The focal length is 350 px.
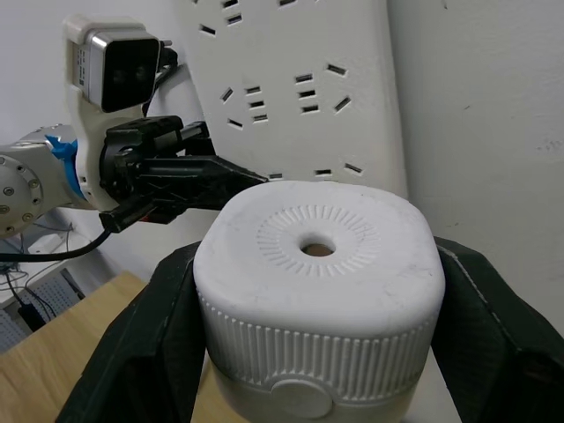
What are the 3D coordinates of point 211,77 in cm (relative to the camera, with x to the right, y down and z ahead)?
(-3.2, -6.2, 15.9)

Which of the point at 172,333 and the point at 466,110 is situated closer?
the point at 172,333

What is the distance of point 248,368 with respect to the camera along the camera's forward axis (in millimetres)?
70

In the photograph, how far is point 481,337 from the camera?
6.4cm

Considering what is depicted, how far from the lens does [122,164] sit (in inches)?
7.48

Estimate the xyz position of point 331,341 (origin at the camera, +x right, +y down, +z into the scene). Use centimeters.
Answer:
(0.9, 2.4, 6.3)

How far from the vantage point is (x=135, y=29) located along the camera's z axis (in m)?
0.19

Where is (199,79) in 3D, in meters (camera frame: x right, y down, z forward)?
(-0.039, -0.063, 0.162)

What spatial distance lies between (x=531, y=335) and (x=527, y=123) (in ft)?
0.40

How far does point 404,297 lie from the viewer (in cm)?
6.6

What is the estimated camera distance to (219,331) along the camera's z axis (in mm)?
71

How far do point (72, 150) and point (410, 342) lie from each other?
0.24 metres

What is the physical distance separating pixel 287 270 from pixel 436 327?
0.04 meters

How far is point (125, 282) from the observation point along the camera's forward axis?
67.5cm

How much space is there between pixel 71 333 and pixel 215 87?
0.58 m

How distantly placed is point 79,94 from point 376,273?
19.1 cm

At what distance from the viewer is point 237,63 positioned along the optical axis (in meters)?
0.15

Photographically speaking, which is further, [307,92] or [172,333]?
[307,92]

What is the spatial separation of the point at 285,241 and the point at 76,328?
63.5 cm

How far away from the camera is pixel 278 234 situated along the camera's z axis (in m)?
0.09
